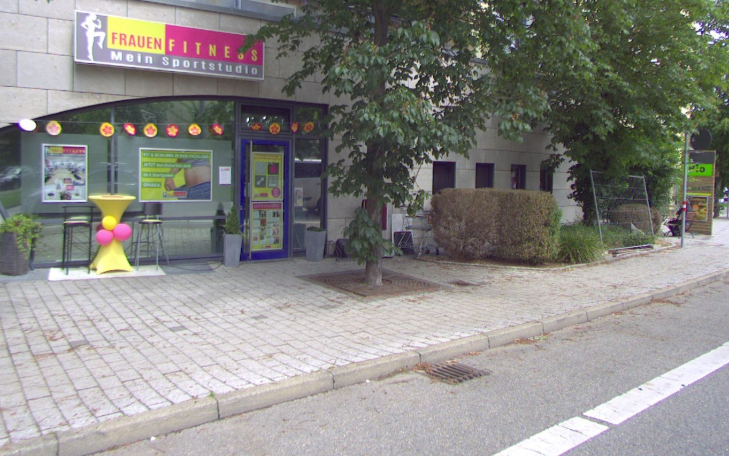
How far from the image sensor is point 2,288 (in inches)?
265

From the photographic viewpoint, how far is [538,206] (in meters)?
10.2

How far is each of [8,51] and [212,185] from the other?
3591mm

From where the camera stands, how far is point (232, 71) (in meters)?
8.87

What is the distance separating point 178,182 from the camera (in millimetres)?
9004

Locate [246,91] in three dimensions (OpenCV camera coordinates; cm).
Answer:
(-210, -234, 926)

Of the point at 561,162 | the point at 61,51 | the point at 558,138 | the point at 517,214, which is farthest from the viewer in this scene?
the point at 561,162

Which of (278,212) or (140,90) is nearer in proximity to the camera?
(140,90)

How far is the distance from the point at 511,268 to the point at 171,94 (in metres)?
6.73

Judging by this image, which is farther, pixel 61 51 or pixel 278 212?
pixel 278 212

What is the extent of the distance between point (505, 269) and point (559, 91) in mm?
4350

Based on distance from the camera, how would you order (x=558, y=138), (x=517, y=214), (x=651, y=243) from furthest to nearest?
(x=651, y=243) > (x=558, y=138) > (x=517, y=214)

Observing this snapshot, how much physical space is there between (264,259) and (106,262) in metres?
2.68

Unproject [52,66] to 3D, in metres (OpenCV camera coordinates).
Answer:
(-4.74, -2.36, 7.77)

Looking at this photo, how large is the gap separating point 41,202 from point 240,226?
10.1 feet

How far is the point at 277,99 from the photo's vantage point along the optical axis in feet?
31.9

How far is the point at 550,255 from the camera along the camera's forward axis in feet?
34.5

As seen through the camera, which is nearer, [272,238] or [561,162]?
[272,238]

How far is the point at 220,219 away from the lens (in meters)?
9.66

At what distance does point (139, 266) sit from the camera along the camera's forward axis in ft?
27.7

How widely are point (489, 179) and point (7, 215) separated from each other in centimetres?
1041

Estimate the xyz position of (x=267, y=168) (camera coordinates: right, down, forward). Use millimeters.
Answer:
(-1810, -1057, 9798)

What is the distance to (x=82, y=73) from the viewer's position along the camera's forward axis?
7.98 m
